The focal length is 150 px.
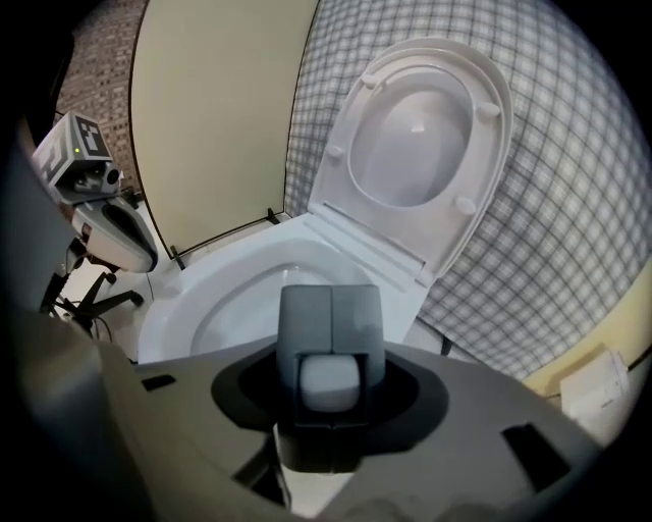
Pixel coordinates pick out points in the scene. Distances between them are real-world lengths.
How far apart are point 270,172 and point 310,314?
3.725 feet

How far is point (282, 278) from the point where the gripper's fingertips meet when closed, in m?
0.329

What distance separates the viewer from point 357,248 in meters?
0.342

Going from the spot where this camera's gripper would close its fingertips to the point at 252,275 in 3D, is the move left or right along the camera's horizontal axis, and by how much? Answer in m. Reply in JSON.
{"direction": "left", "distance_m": 0.160}

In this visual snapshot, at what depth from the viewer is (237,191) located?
0.844 m

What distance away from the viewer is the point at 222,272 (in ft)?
0.828

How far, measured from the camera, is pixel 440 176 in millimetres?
258

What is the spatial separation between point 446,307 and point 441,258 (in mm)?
465

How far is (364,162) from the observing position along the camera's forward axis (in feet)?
1.124

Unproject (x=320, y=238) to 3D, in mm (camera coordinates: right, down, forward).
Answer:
(-16, -53, 374)

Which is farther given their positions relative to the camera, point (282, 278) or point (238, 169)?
point (238, 169)

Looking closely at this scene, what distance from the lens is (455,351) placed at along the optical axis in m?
0.592

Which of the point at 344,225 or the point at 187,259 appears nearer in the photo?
the point at 344,225

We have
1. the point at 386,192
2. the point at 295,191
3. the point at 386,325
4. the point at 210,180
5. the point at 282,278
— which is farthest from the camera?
the point at 295,191

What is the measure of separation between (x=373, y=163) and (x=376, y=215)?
138mm

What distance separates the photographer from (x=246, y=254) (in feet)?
0.940

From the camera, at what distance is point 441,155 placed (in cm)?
24.0

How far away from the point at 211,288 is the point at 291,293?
0.251 meters

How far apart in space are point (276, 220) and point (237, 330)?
0.946 metres

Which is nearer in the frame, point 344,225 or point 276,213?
point 344,225

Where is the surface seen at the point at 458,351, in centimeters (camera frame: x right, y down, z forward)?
(69.9, 48.5, 59.2)

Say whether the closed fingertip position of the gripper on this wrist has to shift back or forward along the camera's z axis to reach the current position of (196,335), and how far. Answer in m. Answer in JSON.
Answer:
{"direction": "forward", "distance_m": 0.109}

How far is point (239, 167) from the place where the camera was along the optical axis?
30.26 inches

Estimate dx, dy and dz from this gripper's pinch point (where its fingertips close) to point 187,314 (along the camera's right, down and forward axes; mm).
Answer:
(-222, 37, 88)

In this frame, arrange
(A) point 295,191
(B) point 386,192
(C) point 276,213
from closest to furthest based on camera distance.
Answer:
(B) point 386,192 → (A) point 295,191 → (C) point 276,213

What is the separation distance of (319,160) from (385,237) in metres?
0.643

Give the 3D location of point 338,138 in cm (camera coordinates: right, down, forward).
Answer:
(2.8, -28.9, 31.0)
